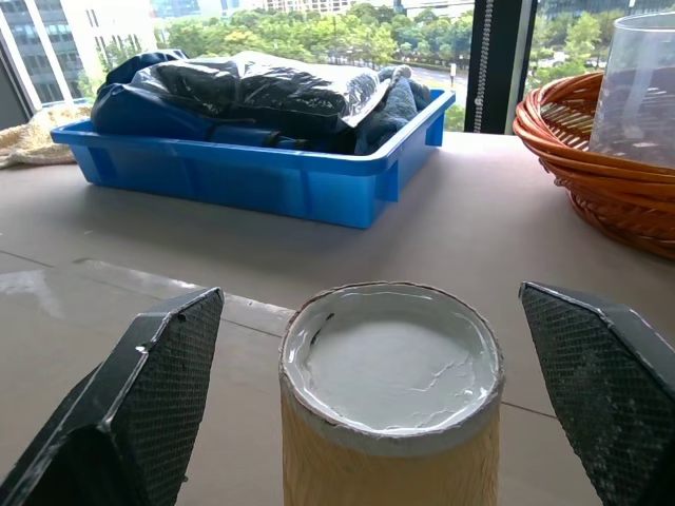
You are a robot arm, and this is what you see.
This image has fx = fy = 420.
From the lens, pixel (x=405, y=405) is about 3.0 inches away.
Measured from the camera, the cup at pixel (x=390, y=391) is 3.1 inches away.
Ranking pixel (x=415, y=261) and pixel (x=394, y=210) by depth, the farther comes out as pixel (x=394, y=210).
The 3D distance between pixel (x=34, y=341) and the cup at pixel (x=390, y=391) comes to 9.7 inches.
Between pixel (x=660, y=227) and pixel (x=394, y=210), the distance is 6.9 inches.
